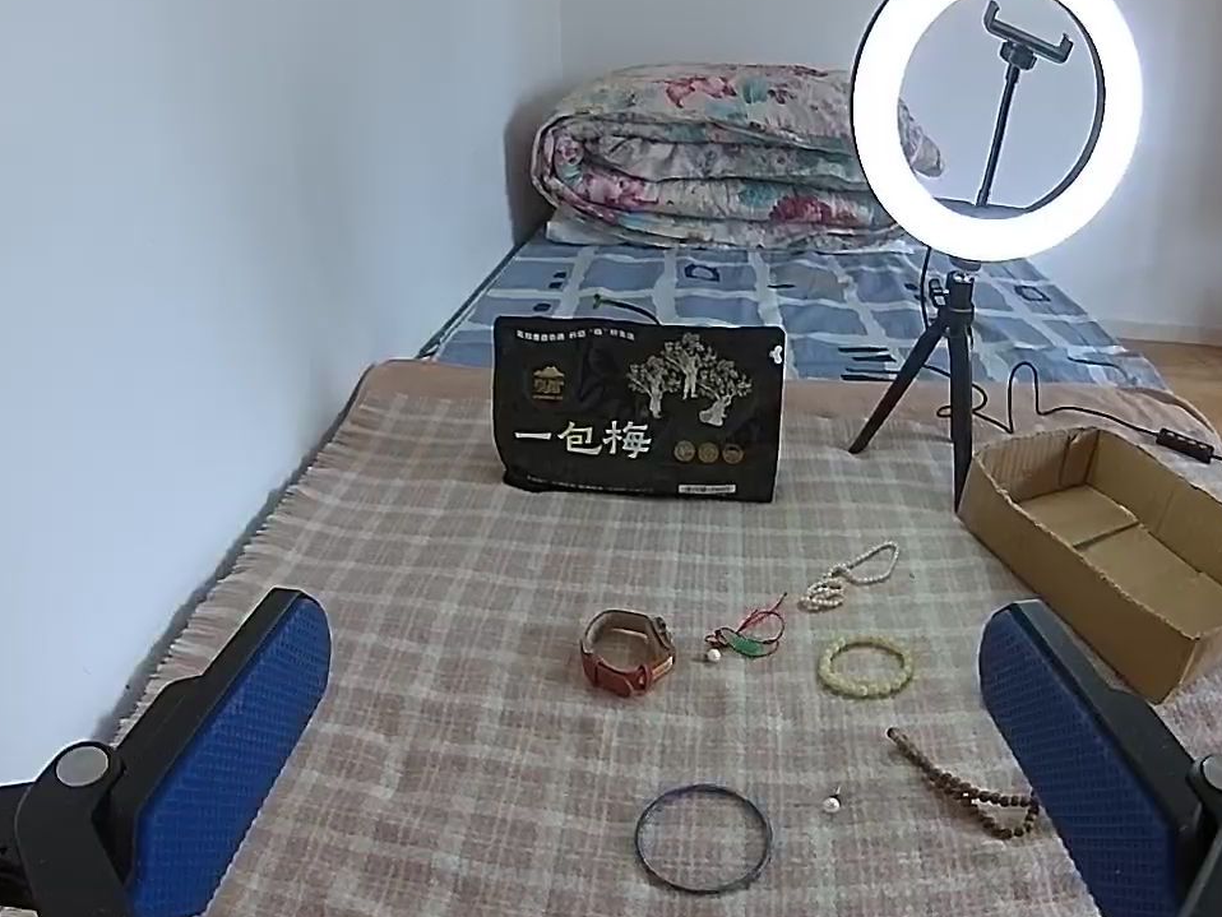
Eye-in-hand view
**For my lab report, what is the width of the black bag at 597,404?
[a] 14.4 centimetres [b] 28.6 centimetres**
a

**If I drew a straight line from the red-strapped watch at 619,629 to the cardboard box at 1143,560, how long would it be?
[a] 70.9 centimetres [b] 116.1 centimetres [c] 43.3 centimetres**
c

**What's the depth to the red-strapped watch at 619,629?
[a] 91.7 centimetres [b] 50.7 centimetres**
b

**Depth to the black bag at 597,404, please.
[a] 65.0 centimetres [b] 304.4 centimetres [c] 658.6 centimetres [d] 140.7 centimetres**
a

